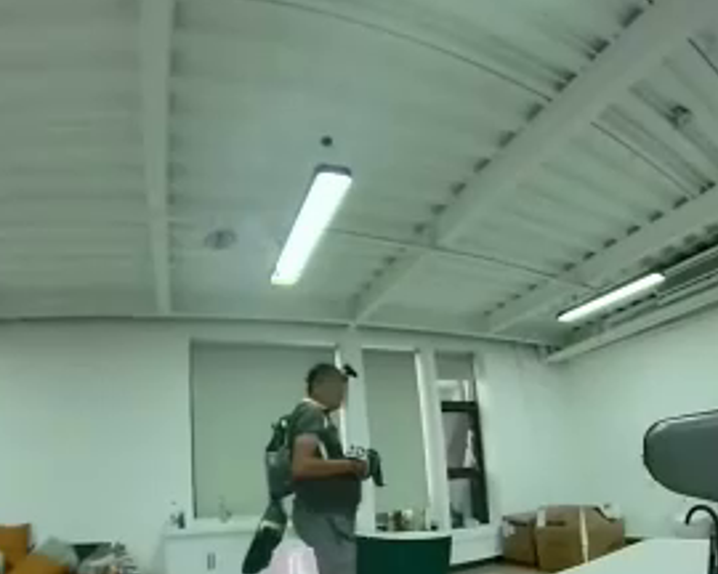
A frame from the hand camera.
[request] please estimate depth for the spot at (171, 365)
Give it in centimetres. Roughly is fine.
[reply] Looks like 342 cm.
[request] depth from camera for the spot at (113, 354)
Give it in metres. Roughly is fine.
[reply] I'd say 3.23 m.
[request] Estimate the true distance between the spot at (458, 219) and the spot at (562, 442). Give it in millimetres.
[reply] It's about 3897 mm.
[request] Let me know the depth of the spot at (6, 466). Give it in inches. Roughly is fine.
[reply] Maybe 93 in.
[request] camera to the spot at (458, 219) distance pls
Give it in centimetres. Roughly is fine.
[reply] I'd say 283 cm.
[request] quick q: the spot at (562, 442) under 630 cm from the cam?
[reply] Yep
